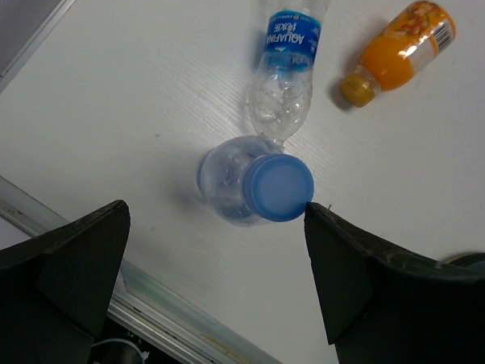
Query: Swiping the blue-capped bottle near (282, 88) away from the gripper: right or left, from the camera's view?
Result: right
Query: Would a leftward sideways sweep of the gripper, in the camera's view, be the direction that could clip the blue-capped bottle near (282, 88)?
Result: no
